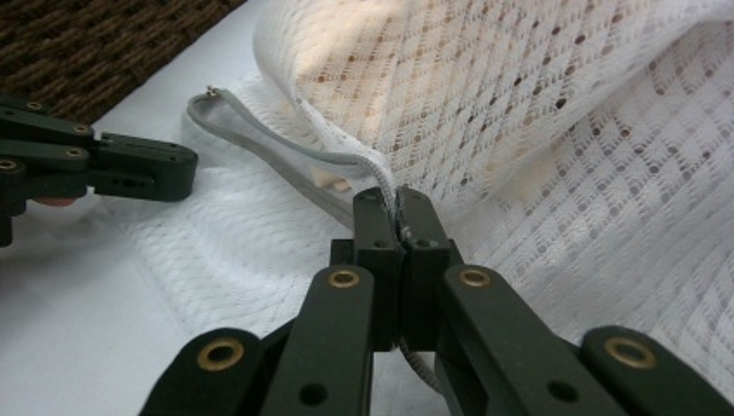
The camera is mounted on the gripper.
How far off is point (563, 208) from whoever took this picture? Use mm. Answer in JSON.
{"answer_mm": 128}
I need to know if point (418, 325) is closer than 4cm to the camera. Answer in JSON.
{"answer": false}
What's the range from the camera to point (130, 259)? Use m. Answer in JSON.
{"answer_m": 0.166}
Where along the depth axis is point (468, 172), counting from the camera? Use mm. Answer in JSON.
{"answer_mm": 139}
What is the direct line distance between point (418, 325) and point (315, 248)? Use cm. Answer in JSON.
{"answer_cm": 7.9}
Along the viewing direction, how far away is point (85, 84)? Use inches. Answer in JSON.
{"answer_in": 9.2}
